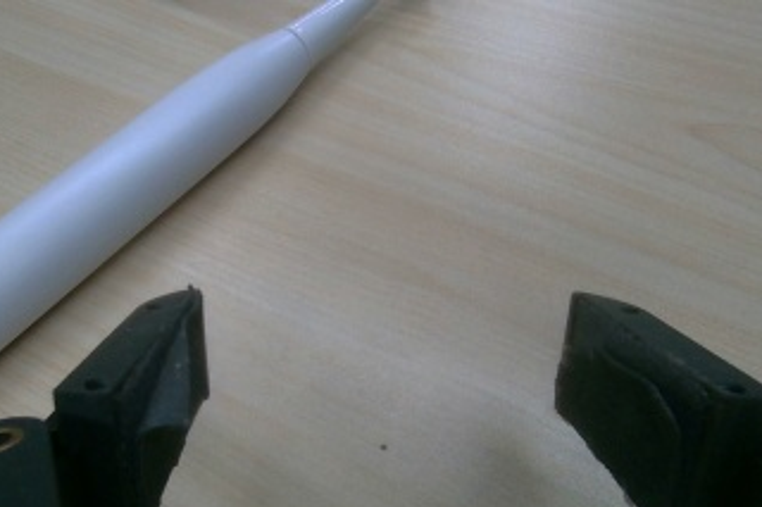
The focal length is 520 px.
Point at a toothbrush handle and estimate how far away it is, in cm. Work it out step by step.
Pixel: (91, 215)
Endpoints: (51, 183), (106, 258)
Span in the image = √((106 − 51)² + (258 − 183)²) = 93 px
True span ≈ 2.5 cm
Distance = focal length × true span ÷ span in the image = 520 × 2.5 ÷ 93 = 14.0 cm
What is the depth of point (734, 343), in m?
0.135
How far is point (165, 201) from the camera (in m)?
0.156
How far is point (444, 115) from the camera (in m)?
0.175
